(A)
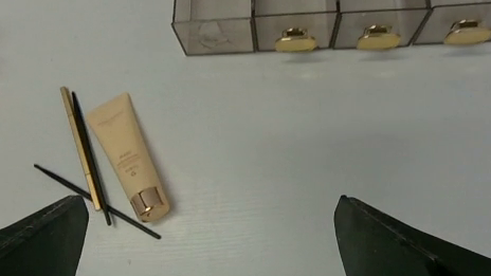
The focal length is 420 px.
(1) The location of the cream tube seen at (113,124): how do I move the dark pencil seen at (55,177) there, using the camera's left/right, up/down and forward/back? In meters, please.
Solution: 0.063 to the right, 0.056 up, 0.003 back
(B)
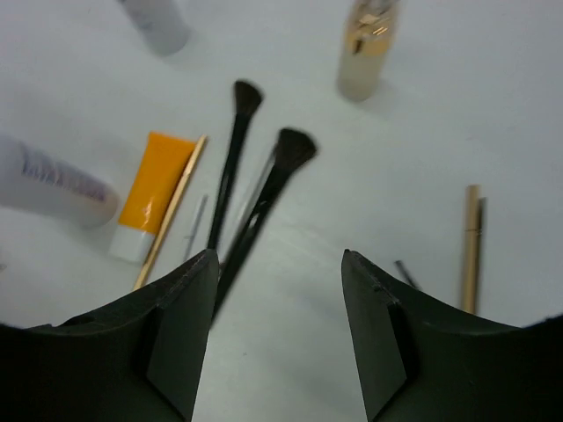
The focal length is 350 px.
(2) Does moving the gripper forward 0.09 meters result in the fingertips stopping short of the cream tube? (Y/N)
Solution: Y.
